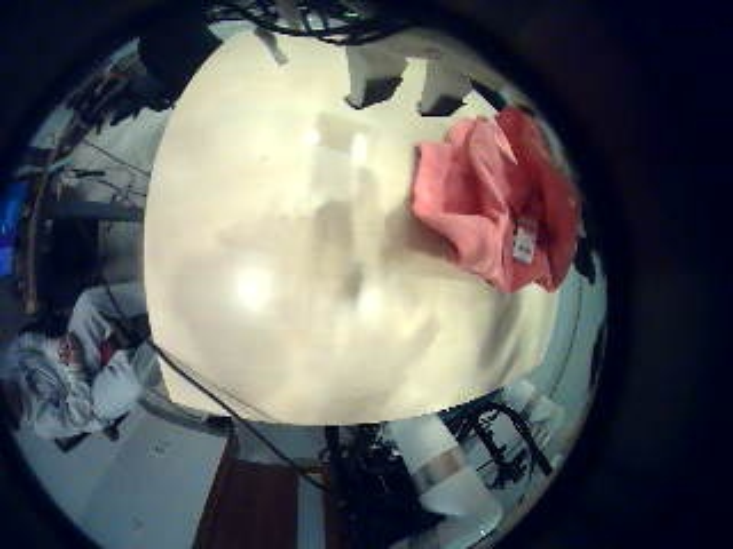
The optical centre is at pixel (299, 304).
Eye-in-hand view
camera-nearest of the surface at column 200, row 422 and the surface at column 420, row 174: surface at column 420, row 174
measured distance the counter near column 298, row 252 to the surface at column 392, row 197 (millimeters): 109
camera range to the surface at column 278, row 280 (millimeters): 160
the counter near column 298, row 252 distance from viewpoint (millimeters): 153
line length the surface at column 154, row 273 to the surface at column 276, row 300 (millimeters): 147
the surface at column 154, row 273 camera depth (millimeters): 158
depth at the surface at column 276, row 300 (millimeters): 165
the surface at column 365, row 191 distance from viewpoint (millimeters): 136
